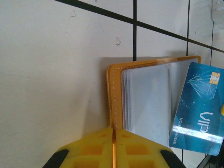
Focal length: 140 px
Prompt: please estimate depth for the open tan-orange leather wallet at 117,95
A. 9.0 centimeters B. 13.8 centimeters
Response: A.

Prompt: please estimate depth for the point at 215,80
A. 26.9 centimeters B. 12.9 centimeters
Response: B.

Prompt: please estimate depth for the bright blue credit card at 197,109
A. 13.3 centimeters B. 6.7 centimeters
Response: A.

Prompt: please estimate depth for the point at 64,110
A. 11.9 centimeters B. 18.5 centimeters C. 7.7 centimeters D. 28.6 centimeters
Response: C.

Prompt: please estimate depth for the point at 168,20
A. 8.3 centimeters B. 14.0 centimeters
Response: B.

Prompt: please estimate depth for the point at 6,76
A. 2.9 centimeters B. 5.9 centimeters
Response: B.

